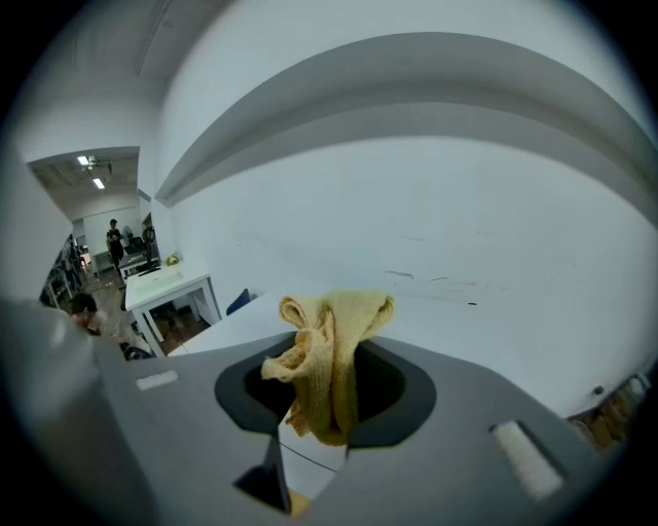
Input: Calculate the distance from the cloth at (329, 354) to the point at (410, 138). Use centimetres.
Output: Roughly 45.2 cm.
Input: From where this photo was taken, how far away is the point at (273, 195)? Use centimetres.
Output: Roughly 52.0 cm.
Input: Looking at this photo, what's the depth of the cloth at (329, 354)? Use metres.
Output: Roughly 0.084 m.
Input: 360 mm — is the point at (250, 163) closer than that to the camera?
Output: No.
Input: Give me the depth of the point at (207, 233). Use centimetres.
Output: Roughly 84.4 cm.
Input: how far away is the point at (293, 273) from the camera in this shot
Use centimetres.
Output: Roughly 55.9 cm.
